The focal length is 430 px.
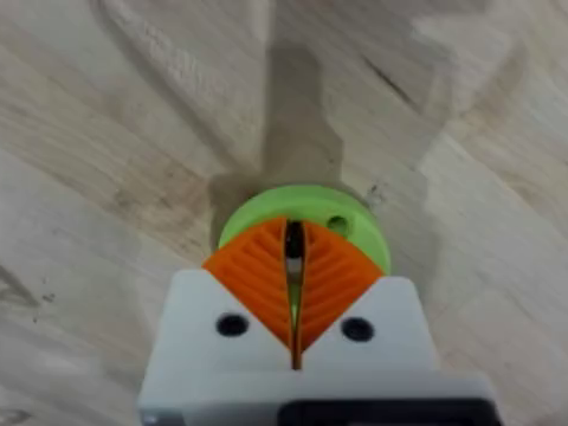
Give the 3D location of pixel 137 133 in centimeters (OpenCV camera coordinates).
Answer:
(-6.9, -3.8, 20.2)

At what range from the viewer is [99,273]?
0.242 metres

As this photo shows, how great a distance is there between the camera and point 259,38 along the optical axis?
0.598ft

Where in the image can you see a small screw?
(295, 243)

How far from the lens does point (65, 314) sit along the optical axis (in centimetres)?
25.6

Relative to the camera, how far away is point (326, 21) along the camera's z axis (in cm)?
18.0

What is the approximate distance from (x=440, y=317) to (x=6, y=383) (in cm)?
28.3

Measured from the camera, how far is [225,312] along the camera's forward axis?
144mm

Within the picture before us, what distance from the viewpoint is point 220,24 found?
0.589 ft

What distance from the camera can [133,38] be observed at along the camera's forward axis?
7.15 inches

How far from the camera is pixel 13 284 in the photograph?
0.245 meters

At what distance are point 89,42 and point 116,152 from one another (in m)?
0.050

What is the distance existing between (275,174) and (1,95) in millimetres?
129

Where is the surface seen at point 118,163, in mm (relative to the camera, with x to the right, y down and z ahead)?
(-80, -24, 210)

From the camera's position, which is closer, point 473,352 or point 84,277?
point 84,277

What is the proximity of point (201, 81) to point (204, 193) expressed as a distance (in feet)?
0.184

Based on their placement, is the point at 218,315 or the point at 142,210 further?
the point at 142,210

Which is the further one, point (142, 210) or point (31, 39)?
point (142, 210)
